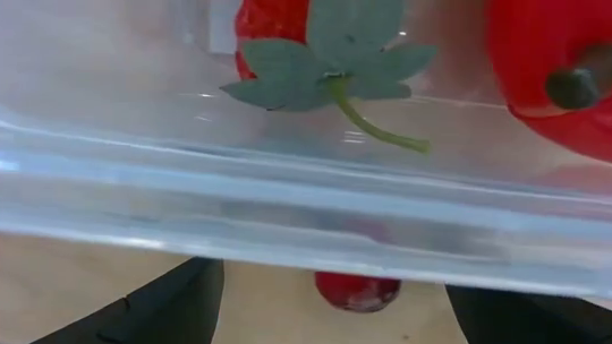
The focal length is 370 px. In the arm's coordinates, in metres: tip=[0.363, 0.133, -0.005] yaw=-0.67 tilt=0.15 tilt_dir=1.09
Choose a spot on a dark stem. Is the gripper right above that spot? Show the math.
Dark stem: pixel (584, 78)
Going straight down, the gripper lands at: (345, 265)
Error right in the picture ≈ 0.033 m
Error up in the picture ≈ 0.048 m
Picture right, in the arm's axes = (cos(yaw), sin(yaw)) = (cos(-0.67), sin(-0.67)) = (0.784, -0.621)
Picture up, in the arm's axes = (-sin(yaw), cos(yaw)) = (0.621, 0.784)
Move = error right × picture right + error up × picture up = 0.033 × (0.784, -0.621) + 0.048 × (0.621, 0.784) = (0.056, 0.017) m
Target = tip + move = (0.363, 0.133) + (0.056, 0.017) = (0.419, 0.150) m
Distance to move = √(0.056² + 0.017²) = 0.059 m
Lined up (within 0.02 m)? 0.059 ≥ 0.02, so no
